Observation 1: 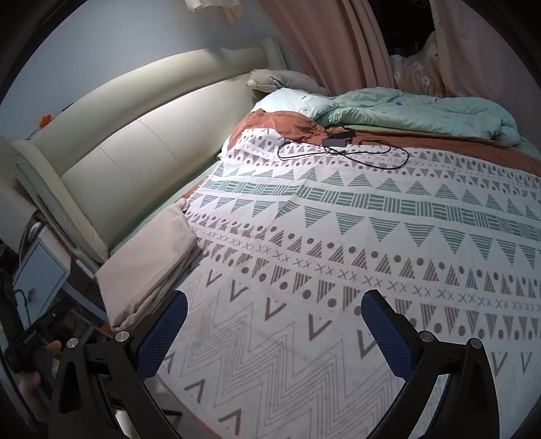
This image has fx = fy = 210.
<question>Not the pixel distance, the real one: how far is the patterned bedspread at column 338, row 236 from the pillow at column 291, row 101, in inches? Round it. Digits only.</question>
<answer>33</answer>
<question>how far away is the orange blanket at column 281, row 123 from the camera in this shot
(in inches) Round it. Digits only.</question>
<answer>32</answer>
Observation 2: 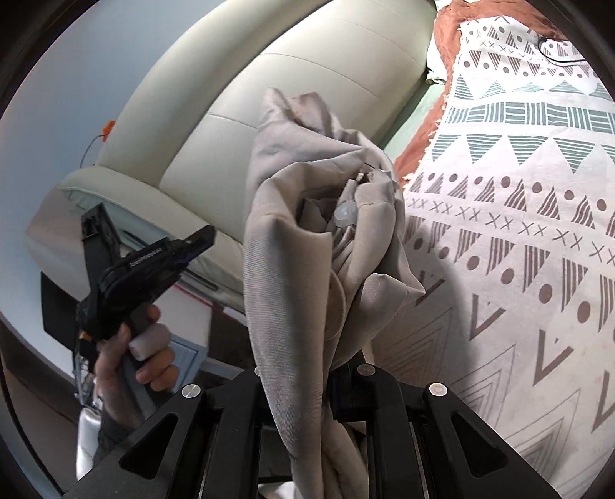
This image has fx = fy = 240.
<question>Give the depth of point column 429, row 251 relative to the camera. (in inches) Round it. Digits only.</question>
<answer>10</answer>
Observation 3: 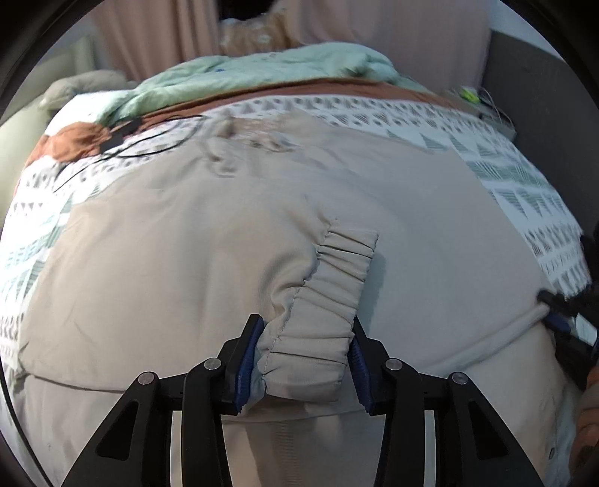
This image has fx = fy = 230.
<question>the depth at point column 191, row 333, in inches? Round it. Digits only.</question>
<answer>6</answer>
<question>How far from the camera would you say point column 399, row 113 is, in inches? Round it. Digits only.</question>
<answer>16</answer>
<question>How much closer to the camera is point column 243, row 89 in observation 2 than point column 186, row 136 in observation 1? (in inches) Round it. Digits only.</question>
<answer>18</answer>
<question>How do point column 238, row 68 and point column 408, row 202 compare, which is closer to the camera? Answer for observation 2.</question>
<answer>point column 408, row 202</answer>
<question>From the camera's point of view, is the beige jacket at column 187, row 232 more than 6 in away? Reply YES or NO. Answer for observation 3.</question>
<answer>YES.</answer>
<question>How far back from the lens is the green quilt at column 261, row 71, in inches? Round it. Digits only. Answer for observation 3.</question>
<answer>23</answer>
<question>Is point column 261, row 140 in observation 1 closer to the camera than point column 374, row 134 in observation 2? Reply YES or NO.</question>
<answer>NO.</answer>
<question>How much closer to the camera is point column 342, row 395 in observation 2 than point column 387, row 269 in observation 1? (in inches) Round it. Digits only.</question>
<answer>9</answer>
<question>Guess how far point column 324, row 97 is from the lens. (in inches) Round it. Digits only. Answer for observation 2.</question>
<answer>16</answer>
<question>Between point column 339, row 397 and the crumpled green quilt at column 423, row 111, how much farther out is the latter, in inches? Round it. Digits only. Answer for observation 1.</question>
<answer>21</answer>
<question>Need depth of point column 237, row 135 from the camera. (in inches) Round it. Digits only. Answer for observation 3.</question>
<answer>12</answer>
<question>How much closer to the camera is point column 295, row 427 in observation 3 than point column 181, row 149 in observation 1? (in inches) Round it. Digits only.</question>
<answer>28</answer>
